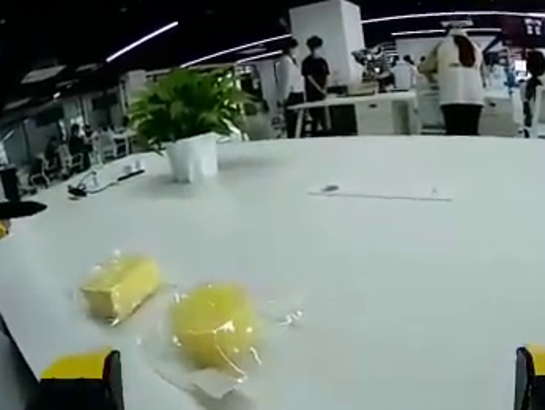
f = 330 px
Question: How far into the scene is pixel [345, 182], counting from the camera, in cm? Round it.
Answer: 69 cm

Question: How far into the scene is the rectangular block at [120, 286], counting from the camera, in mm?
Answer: 355 mm

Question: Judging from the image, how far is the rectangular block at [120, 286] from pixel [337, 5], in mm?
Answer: 5681 mm

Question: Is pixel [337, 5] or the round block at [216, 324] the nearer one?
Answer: the round block at [216, 324]

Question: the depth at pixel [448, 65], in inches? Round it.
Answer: 84 in

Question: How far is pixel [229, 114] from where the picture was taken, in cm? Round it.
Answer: 91 cm

